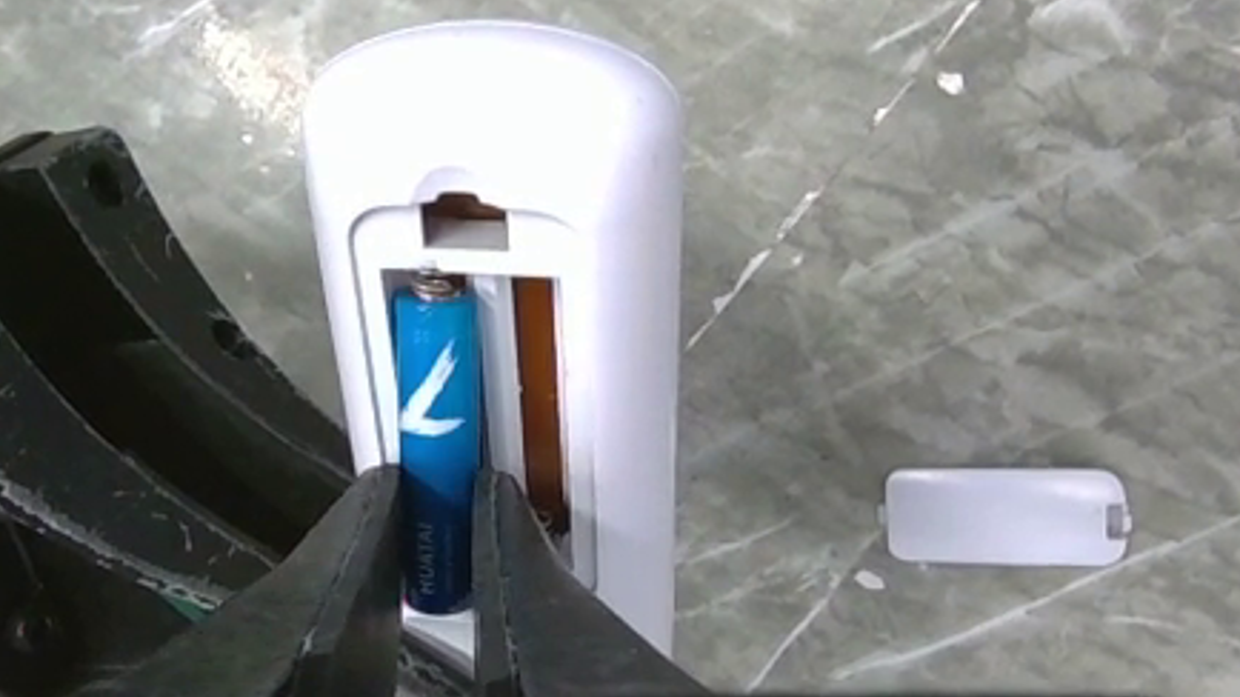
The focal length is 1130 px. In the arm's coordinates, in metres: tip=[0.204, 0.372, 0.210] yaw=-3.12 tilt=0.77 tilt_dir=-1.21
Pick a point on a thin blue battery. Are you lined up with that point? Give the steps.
Thin blue battery: at (432, 315)
Spot straight below the gripper: (435, 493)
Gap right in the picture ≈ 0.004 m
Gap up in the picture ≈ 0.025 m
Picture right, in the arm's axes = (cos(yaw), sin(yaw)) = (cos(-3.12), sin(-3.12)) = (-1.000, -0.022)
Picture up, in the arm's axes = (-sin(yaw), cos(yaw)) = (0.022, -1.000)
Move = gap right * picture right + gap up * picture up = 0.004 * (-1.000, -0.022) + 0.025 * (0.022, -1.000) = (-0.003, -0.025) m
Goal = tip + move = (0.204, 0.372) + (-0.003, -0.025) = (0.201, 0.347) m
Length of the move = sqrt((-0.003)^2 + (-0.025)^2) = 0.025 m
Lined up (within 0.02 m)? 0.025 >= 0.02, so no
